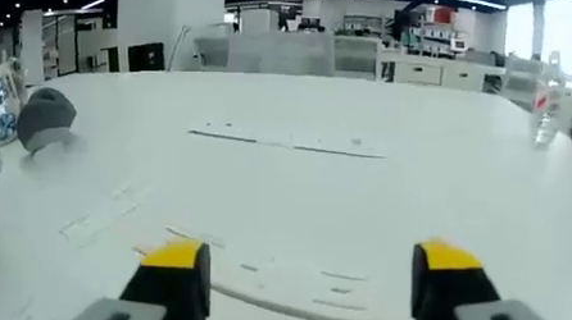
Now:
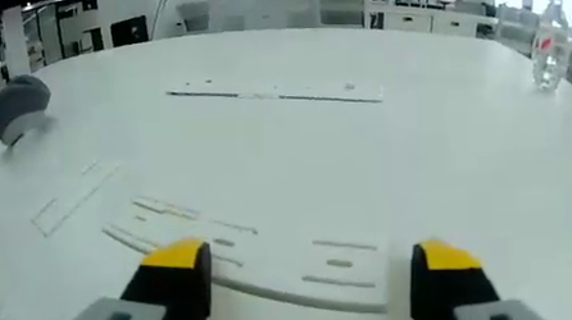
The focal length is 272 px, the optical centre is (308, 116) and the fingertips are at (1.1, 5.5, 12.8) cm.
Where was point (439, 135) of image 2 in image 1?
[435, 189]
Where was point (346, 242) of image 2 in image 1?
[346, 275]
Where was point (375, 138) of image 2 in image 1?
[377, 190]
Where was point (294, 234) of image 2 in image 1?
[303, 264]
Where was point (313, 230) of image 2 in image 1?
[321, 263]
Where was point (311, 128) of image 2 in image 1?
[321, 178]
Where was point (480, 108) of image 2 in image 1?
[476, 164]
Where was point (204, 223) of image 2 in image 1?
[229, 250]
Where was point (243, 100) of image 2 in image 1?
[260, 146]
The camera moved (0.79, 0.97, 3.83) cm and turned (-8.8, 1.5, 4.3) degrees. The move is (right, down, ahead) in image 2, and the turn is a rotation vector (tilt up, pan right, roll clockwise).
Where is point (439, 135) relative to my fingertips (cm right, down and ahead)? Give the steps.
Match in image 1: (435, 189)
Lens distortion: too large to triangulate
Depth ~ 23.4 cm
Right of the camera ~ 12.2 cm
Down from the camera ~ 1.7 cm
From the fingertips = (right, down, depth) - fingertips = (12.2, 1.7, 23.4) - (1.1, 5.5, 12.8) = (11.1, -3.8, 10.6) cm
Between the fingers? no
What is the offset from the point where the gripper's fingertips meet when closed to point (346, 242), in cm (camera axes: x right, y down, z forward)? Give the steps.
Match in image 1: (346, 275)
Lens distortion: too large to triangulate
Depth ~ 13.5 cm
Right of the camera ~ 2.1 cm
Down from the camera ~ 6.8 cm
From the fingertips = (right, down, depth) - fingertips = (2.1, 6.8, 13.5) - (1.1, 5.5, 12.8) = (1.0, 1.3, 0.7) cm
Between the fingers? maybe
